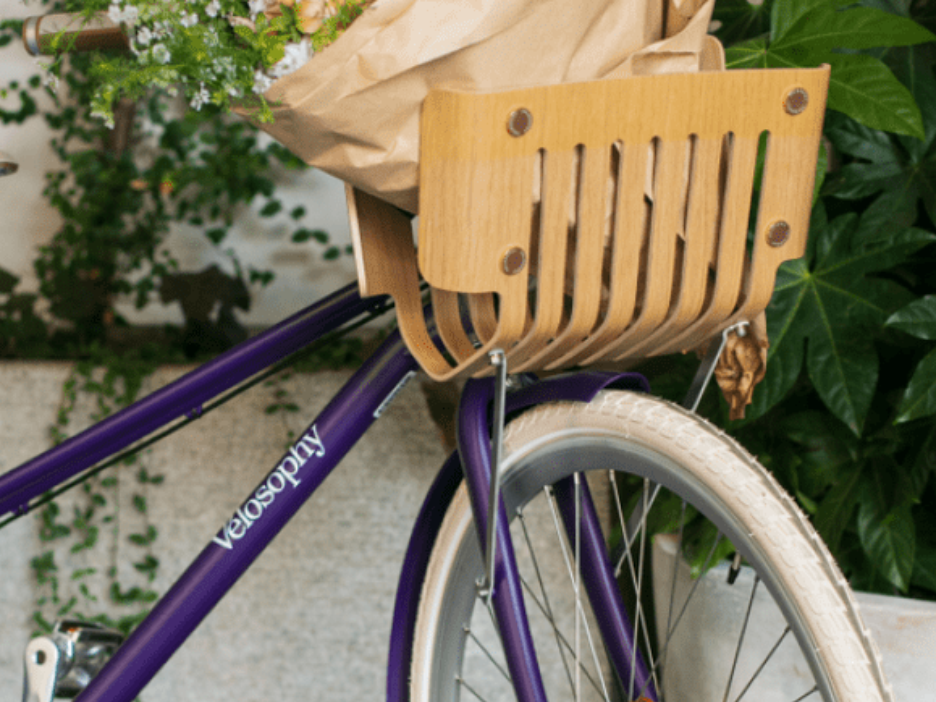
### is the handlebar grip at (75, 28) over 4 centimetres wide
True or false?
false

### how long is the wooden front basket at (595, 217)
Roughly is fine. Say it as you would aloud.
thirty-three centimetres

